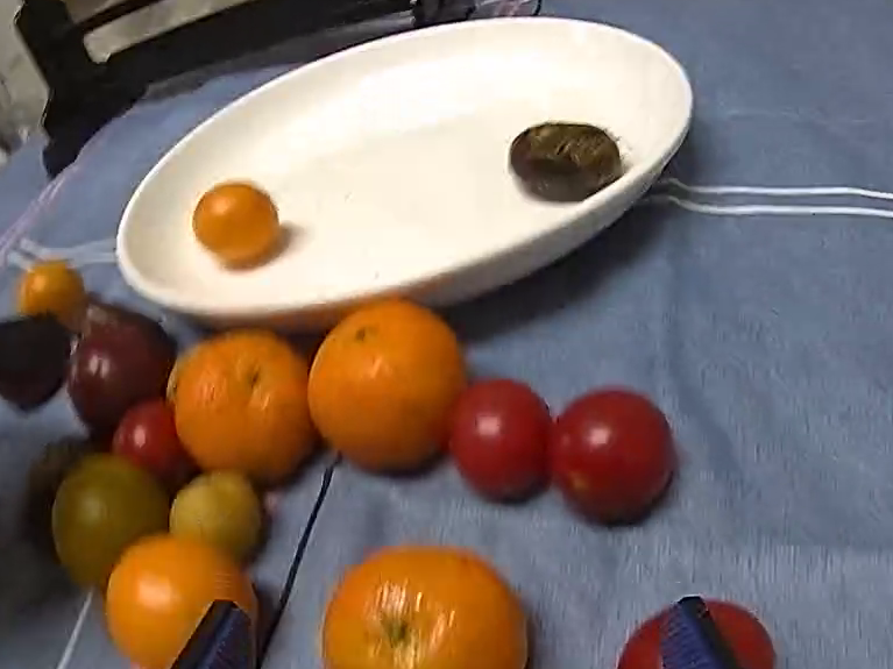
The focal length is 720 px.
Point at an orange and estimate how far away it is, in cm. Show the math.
Position in the image: (420, 628)
Endpoints: (321, 644), (526, 644)
Span in the image = 526 − 321 = 205 px
True span ≈ 4.2 cm
Depth = focal length × true span / span in the image = 720 × 4.2 / 205 = 14.8 cm
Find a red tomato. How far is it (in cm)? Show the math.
Position in the image: (498, 424)
Endpoints: (494, 500), (504, 379)
Span in the image = √((504 − 494)² + (500 − 379)²) = 121 px
True span ≈ 3.0 cm
Depth = focal length × true span / span in the image = 720 × 3.0 / 121 = 17.9 cm
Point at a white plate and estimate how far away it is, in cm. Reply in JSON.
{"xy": [382, 146], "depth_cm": 33.4}
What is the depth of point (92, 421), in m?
0.223
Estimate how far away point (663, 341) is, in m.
0.209
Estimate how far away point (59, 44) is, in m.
0.491
